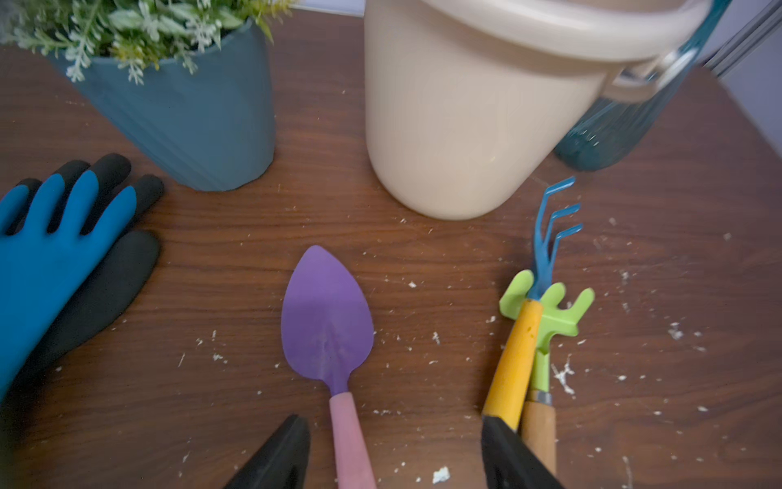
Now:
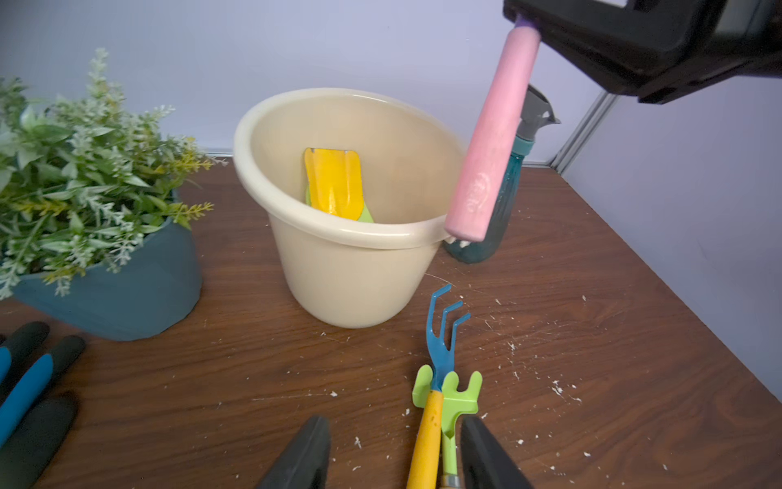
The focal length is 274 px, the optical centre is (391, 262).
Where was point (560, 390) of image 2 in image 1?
[678, 334]
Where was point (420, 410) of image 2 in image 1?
[509, 319]
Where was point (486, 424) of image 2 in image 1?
[583, 351]
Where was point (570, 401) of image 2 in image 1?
[689, 348]
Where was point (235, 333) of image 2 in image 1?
[309, 203]
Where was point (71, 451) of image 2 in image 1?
[157, 285]
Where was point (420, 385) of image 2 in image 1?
[512, 293]
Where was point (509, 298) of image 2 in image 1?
[627, 220]
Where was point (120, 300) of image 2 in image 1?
[195, 130]
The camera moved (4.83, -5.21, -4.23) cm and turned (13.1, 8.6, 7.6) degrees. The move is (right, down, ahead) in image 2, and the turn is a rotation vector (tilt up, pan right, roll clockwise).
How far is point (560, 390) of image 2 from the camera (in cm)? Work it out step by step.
Match in image 1: (678, 334)
Lens distortion: small, but non-square pixels can throw off triangulation
Depth ≈ 34.4 cm
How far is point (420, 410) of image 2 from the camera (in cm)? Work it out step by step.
Match in image 1: (509, 319)
Lens distortion: small, but non-square pixels can throw off triangulation
Depth ≈ 29.4 cm
